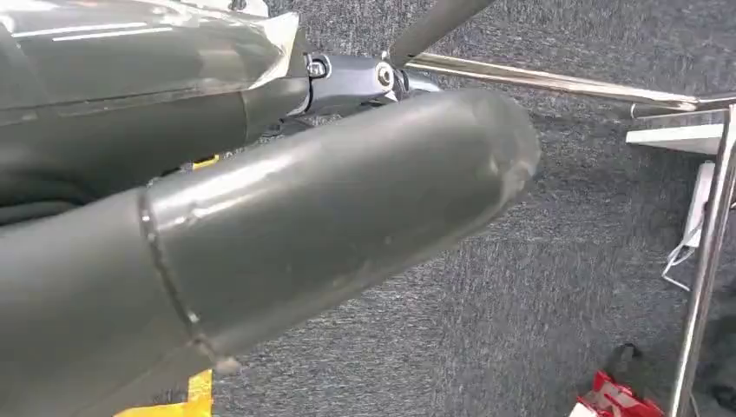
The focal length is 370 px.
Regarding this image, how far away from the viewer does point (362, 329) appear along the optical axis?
1.826 feet

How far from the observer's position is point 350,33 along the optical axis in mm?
461

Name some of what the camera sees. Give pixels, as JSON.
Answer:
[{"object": "grey carpeted floor", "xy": [539, 286]}]
